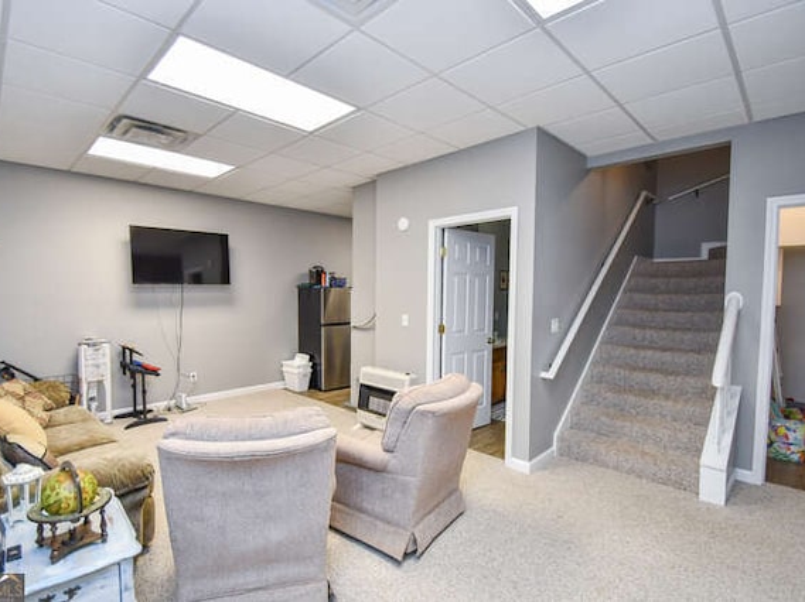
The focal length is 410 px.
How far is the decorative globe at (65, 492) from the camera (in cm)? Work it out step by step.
Edge pixels: (40, 492), (99, 492)
Real span: about 20.1 cm
Span in the image = 99 - 40 = 59 px
Distance from the camera = focal length * real span / span in the image = 410 * 20.1 / 59 = 139.7 cm
